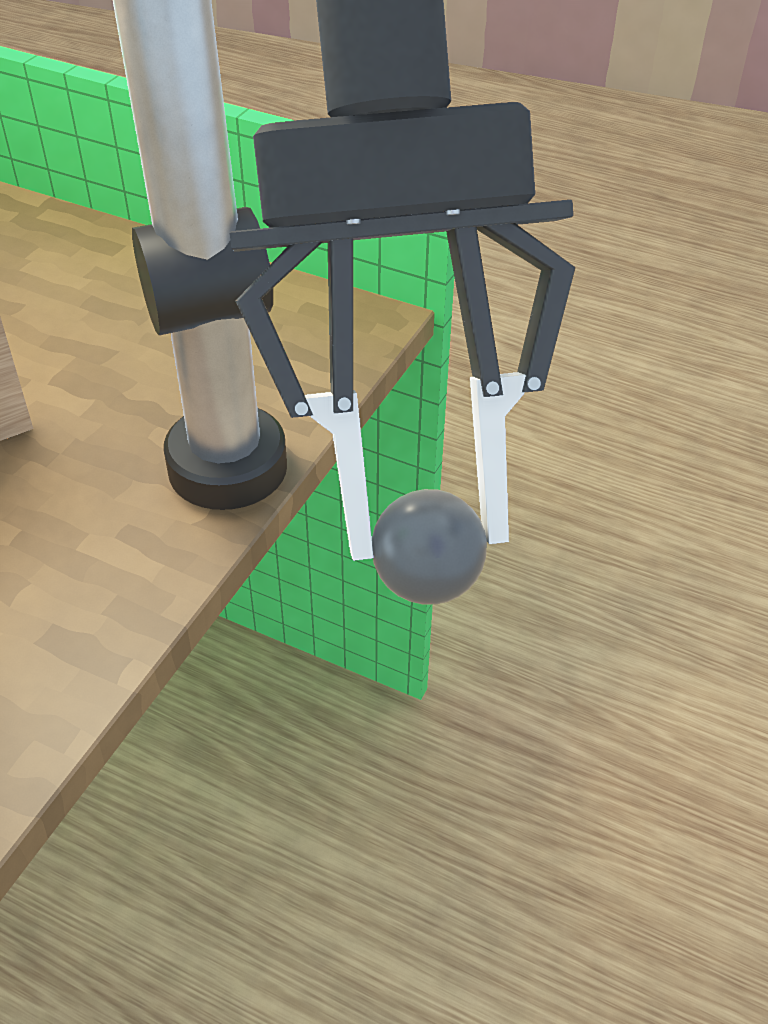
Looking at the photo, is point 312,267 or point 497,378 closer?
point 497,378

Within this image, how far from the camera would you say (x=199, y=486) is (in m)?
0.841

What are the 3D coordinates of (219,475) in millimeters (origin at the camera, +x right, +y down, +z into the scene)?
(-125, -28, 838)

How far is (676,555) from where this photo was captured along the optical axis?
5.562ft

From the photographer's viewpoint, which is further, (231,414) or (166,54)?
(231,414)

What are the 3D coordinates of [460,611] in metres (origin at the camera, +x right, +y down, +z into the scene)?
(0.112, 0.146, 1.615)

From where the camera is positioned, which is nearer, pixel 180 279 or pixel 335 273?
pixel 335 273

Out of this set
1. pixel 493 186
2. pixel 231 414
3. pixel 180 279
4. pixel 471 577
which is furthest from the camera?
pixel 231 414

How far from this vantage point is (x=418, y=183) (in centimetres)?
36.7

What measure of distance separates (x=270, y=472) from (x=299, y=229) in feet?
1.614

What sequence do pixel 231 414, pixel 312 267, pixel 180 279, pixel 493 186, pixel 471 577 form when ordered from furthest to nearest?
1. pixel 312 267
2. pixel 231 414
3. pixel 180 279
4. pixel 471 577
5. pixel 493 186

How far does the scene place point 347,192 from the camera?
0.365 m

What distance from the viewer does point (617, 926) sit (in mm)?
1291

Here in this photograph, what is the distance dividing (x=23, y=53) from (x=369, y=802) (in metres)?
0.943

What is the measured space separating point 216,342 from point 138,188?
42.9 cm

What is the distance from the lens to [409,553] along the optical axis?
387 mm

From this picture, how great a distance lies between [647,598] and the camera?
1636 mm

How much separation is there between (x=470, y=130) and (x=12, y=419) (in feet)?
2.082

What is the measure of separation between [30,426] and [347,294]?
61.0cm

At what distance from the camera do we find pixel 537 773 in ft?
4.693

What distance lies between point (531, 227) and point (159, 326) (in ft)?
5.701

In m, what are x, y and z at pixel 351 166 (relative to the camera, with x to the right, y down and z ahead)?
(-0.011, -0.114, 0.364)

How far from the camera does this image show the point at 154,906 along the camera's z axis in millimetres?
1302
